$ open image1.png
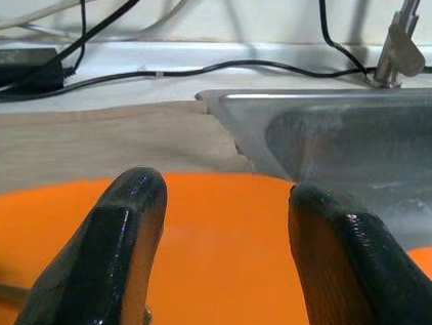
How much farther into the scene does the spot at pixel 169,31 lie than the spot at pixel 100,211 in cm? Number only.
41.1
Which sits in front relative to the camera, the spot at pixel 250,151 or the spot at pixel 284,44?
spot at pixel 250,151
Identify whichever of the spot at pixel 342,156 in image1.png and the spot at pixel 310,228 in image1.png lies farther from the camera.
spot at pixel 342,156 in image1.png
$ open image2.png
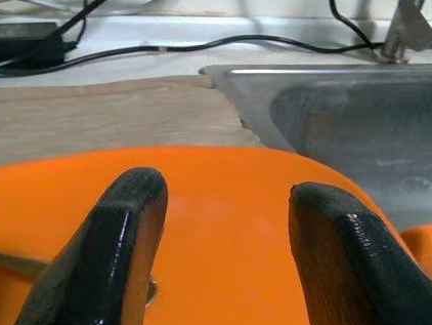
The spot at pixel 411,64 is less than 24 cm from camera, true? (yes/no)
no
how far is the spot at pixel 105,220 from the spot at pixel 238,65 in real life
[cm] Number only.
40.0
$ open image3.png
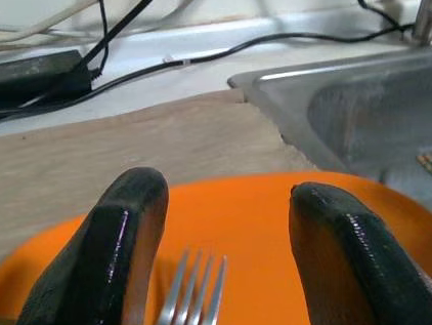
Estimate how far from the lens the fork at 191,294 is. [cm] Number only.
20.1
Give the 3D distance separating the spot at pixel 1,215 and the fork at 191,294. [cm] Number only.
14.1
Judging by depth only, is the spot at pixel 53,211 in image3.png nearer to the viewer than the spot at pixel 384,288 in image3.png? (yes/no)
no
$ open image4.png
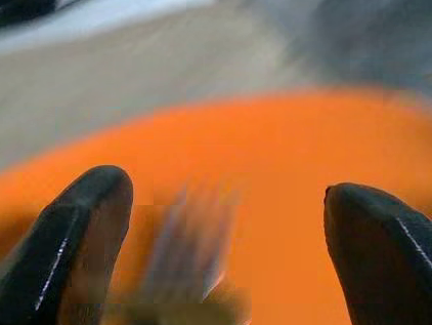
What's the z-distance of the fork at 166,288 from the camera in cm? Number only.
14.9
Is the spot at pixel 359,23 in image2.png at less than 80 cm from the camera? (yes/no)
yes
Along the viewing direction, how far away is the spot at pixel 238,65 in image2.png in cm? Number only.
45.4
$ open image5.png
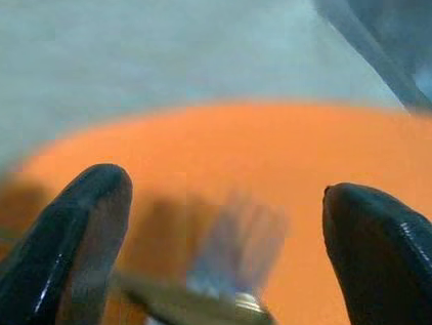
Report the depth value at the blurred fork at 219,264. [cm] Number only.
15.4
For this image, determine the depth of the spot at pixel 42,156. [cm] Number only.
17.1
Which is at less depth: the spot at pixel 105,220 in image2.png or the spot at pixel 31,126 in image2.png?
spot at pixel 105,220 in image2.png
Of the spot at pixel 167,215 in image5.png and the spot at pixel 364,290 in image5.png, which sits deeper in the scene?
spot at pixel 167,215 in image5.png
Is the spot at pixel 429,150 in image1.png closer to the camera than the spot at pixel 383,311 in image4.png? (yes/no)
no
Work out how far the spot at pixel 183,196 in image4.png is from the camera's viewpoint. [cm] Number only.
18.5
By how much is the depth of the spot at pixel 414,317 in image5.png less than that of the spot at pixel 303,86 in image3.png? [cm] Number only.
35.3
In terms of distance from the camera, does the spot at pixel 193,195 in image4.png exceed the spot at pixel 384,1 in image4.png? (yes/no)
no
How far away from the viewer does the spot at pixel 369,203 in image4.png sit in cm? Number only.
8.5
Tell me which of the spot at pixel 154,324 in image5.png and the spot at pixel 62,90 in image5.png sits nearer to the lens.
spot at pixel 154,324 in image5.png
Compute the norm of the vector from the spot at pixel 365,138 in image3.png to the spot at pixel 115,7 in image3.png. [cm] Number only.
31.5
